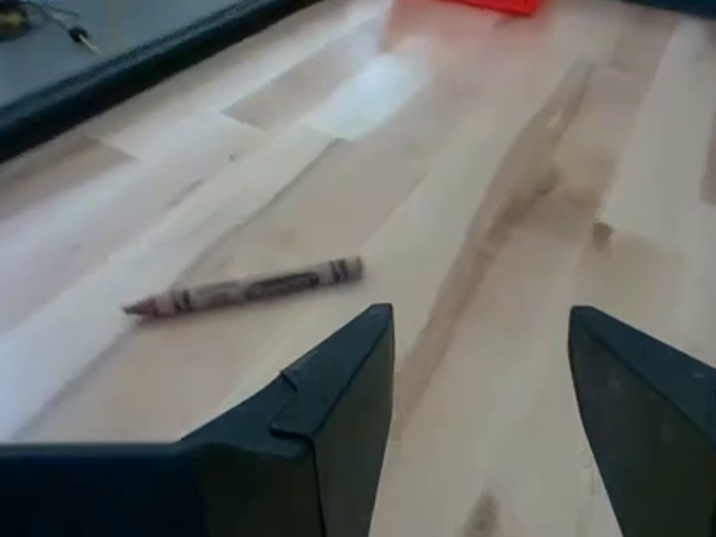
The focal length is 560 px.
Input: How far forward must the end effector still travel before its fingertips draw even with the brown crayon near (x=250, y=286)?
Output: The approach-axis offset between the TCP and the brown crayon near (x=250, y=286) is 4.0 inches.
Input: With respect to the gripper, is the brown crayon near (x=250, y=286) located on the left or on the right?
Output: Relative to the end effector, the brown crayon near (x=250, y=286) falls on the left.
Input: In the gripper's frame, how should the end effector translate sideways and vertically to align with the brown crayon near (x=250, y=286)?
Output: The in-plane displacement from the gripper axis to the brown crayon near (x=250, y=286) amounts to 3.3 inches left and 1.6 inches down.
